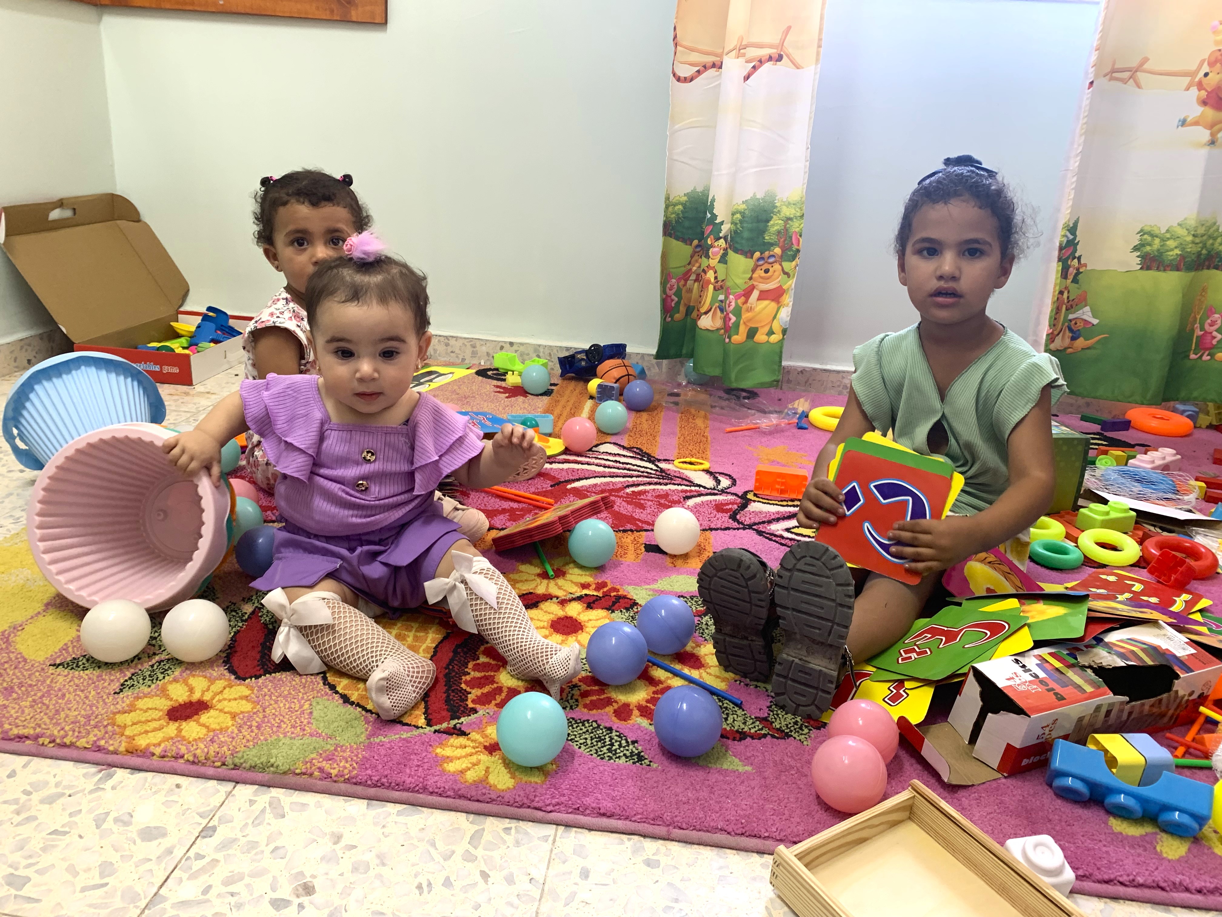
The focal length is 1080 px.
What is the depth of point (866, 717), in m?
1.069
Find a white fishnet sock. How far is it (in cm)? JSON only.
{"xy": [521, 635], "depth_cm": 117.2}
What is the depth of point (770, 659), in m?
1.184
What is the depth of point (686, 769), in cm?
105.8
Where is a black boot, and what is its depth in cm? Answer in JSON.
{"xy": [810, 626], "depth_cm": 109.2}
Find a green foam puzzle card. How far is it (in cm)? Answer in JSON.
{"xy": [948, 642], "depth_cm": 117.9}
